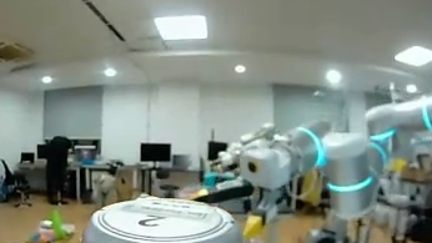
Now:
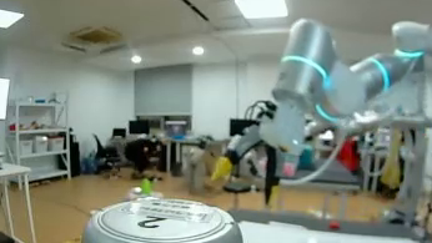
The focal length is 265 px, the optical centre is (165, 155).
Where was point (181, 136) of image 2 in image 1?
[91, 161]
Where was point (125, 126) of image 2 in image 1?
[33, 150]
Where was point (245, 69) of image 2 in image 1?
[157, 92]
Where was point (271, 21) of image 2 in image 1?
[189, 43]
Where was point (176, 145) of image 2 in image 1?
[86, 170]
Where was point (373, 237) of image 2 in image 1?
out of view
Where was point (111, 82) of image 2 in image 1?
[20, 104]
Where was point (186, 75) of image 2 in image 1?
[97, 97]
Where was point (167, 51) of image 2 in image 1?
[79, 72]
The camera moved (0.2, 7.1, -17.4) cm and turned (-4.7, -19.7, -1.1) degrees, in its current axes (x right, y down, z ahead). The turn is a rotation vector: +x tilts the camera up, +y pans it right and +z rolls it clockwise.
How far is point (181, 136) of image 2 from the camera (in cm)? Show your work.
In image 1: (91, 161)
Lens distortion: small
With the camera's turn undone = (91, 161) rotated by (4.7, 19.7, 1.1) degrees = (184, 139)
Disparity in x = 184 - 181 = 3 px, too small to triangulate
Estimated depth: about 579.4 cm
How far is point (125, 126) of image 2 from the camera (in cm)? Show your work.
In image 1: (33, 150)
Lens distortion: too large to triangulate
Estimated depth: about 639.8 cm
